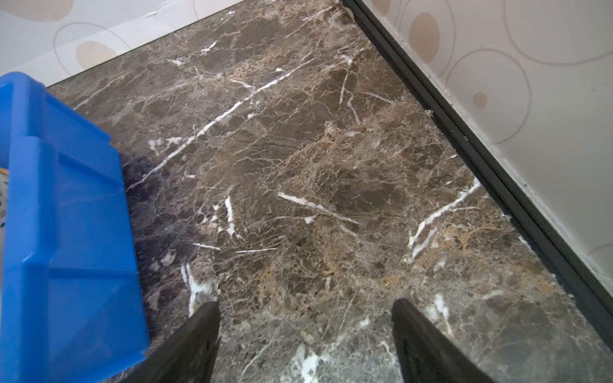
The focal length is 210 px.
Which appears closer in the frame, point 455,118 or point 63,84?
point 455,118

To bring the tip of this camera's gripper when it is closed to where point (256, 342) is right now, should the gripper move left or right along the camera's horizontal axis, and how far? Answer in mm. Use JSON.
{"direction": "left", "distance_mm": 41}

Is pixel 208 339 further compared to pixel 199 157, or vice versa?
pixel 199 157

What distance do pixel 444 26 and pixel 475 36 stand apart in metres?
0.044

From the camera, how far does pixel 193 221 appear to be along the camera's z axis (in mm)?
222

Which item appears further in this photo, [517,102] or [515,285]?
[517,102]

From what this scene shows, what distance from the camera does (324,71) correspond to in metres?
0.267

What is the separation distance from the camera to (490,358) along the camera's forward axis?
159mm

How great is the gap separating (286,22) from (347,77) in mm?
130

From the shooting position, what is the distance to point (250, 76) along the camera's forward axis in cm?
27.9

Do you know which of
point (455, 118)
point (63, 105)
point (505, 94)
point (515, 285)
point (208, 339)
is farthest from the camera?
point (455, 118)

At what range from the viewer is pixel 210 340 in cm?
8.5

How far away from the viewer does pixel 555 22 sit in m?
0.172

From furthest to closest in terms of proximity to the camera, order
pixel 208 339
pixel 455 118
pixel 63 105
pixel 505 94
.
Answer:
pixel 455 118 > pixel 505 94 > pixel 63 105 > pixel 208 339

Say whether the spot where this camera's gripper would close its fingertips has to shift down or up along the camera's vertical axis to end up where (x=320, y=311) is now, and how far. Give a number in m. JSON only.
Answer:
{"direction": "down", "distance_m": 0.046}

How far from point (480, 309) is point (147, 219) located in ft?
1.046

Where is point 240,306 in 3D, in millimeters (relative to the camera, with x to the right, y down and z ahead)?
(-59, 97, 190)

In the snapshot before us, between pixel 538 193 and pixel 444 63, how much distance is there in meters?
0.176

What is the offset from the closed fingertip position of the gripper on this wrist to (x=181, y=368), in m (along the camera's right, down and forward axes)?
(-0.039, 0.002, -0.027)

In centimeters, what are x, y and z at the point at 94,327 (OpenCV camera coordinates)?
(-14.5, 8.8, 14.6)

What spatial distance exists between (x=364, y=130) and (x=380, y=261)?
0.128 m

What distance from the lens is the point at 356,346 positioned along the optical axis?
171mm

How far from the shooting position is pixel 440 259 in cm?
18.4

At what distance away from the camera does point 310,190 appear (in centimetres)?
21.8

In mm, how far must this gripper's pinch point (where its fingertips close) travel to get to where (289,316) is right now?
104

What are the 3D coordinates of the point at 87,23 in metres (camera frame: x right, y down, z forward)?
(-0.323, -0.229, 0.315)

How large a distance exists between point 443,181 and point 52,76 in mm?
578
